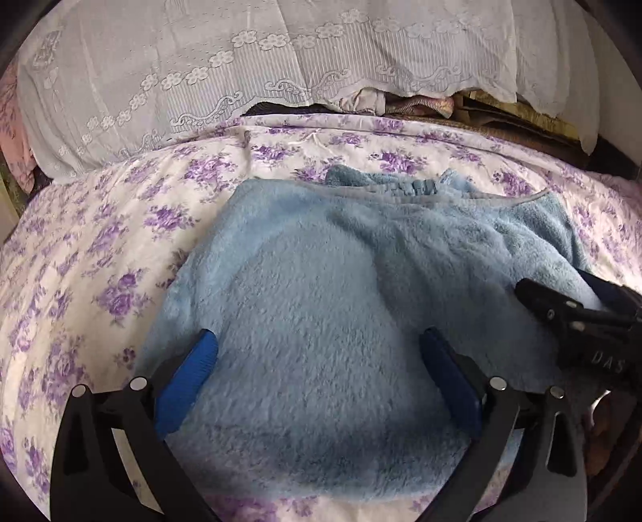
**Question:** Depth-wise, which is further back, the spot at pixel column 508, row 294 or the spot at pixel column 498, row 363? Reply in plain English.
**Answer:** The spot at pixel column 508, row 294 is the more distant one.

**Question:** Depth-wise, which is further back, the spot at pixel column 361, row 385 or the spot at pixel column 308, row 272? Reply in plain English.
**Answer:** The spot at pixel column 308, row 272 is the more distant one.

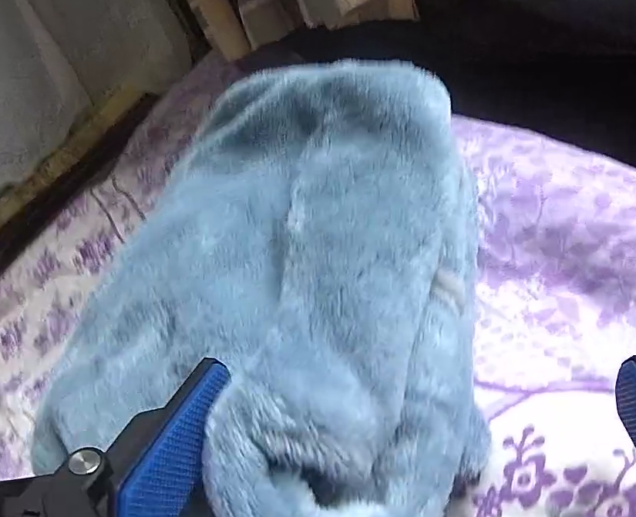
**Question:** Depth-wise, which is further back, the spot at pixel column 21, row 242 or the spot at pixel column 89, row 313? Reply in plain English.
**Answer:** The spot at pixel column 21, row 242 is the more distant one.

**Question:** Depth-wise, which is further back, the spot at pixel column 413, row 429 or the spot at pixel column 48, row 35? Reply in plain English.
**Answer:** The spot at pixel column 48, row 35 is the more distant one.

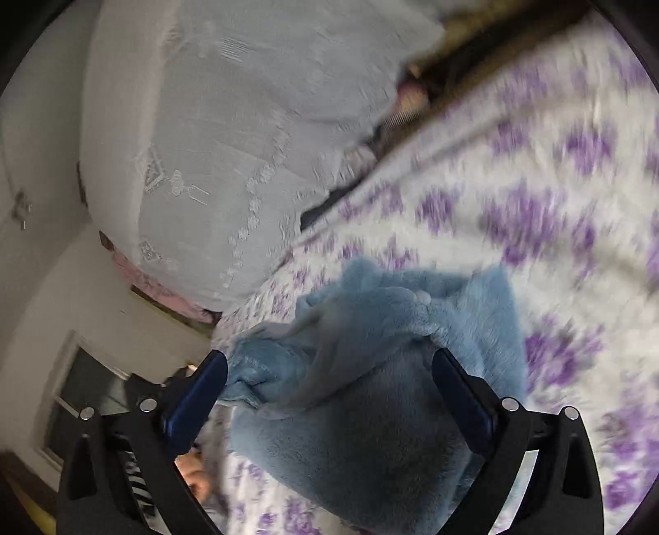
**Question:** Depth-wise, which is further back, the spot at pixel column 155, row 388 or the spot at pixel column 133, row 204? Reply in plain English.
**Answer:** The spot at pixel column 133, row 204 is the more distant one.

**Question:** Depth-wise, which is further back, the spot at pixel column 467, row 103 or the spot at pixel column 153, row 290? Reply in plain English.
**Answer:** The spot at pixel column 153, row 290 is the more distant one.

